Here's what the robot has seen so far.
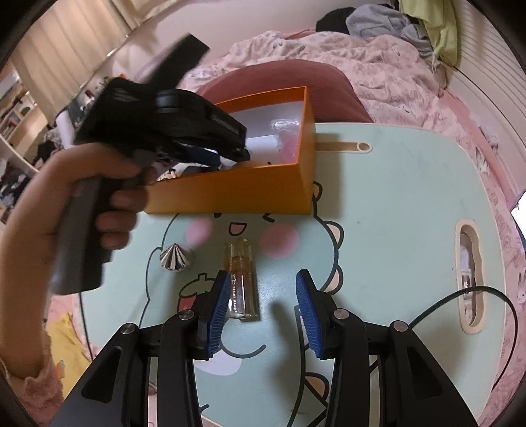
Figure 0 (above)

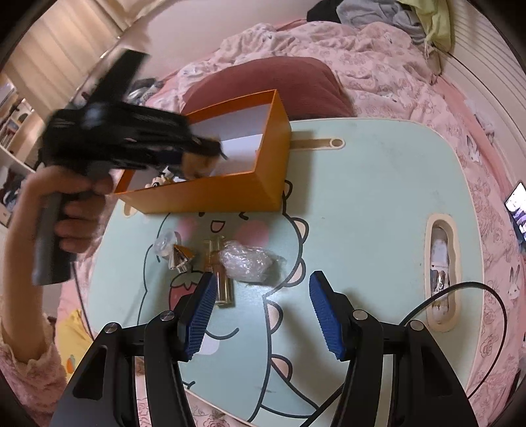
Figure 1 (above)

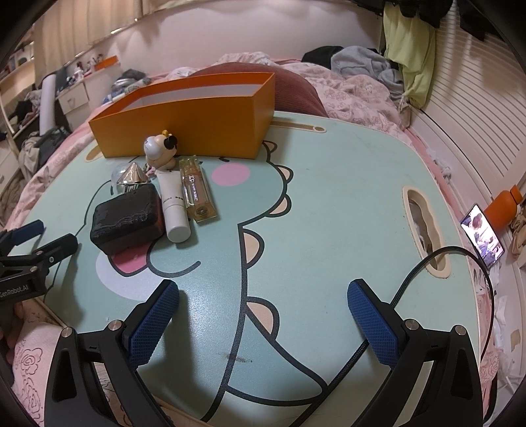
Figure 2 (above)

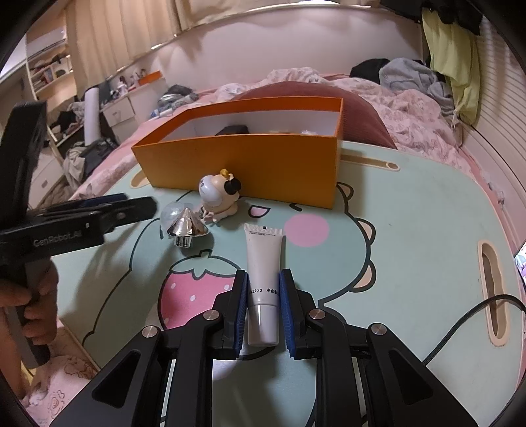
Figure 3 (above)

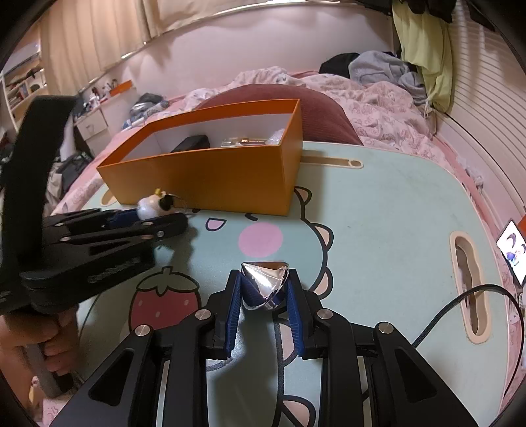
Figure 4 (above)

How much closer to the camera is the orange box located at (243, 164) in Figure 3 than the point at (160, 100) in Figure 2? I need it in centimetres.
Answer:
10.0
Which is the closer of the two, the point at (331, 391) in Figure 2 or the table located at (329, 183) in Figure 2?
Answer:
point at (331, 391) in Figure 2
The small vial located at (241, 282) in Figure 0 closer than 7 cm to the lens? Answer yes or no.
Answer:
No
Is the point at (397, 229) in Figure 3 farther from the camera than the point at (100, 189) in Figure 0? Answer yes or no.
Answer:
Yes
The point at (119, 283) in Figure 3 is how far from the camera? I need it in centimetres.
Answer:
14.9
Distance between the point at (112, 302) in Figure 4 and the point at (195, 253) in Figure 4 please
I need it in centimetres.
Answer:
9.6
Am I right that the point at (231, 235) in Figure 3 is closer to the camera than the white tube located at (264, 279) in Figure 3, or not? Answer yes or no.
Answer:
No
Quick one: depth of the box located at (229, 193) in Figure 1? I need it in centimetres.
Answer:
18.6
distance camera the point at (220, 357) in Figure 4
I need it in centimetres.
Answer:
6.1
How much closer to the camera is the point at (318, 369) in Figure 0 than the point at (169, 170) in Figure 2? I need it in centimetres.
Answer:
7.3
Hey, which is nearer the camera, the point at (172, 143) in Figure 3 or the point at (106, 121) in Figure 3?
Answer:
point at (172, 143) in Figure 3
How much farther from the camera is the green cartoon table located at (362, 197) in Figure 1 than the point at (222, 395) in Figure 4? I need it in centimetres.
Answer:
9.4
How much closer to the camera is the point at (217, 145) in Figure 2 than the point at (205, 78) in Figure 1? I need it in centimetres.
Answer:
15.2
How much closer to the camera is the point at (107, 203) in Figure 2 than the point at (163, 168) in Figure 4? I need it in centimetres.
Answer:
3.6
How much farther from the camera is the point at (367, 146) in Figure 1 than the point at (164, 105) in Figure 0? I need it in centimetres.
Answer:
9.7
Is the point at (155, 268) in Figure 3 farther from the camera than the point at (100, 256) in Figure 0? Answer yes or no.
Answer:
Yes
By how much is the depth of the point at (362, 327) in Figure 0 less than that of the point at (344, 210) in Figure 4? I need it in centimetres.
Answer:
10.1
